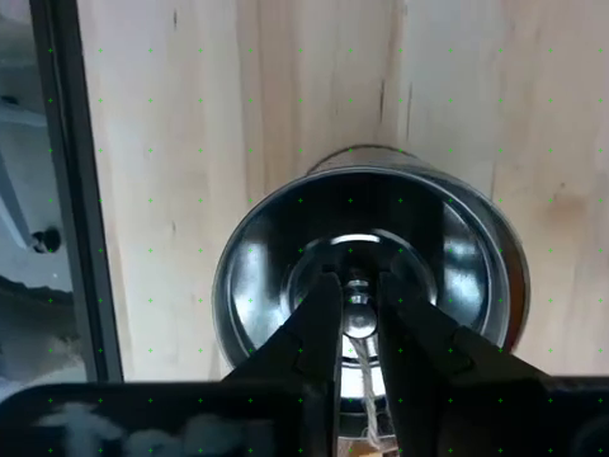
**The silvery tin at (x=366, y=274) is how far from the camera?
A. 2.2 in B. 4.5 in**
B

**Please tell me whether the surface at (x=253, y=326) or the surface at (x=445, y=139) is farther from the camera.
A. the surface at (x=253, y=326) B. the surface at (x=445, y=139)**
B

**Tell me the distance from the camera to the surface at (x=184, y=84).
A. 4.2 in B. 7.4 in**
B

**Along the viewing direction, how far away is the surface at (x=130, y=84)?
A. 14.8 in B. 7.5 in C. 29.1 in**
B

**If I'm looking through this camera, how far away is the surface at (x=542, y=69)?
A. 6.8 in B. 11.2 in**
A

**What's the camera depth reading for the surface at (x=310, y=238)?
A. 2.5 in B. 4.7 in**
B

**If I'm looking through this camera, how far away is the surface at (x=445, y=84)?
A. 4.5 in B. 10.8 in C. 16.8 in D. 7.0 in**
D

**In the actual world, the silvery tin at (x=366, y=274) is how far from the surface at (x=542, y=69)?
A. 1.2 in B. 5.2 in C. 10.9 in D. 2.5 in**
B

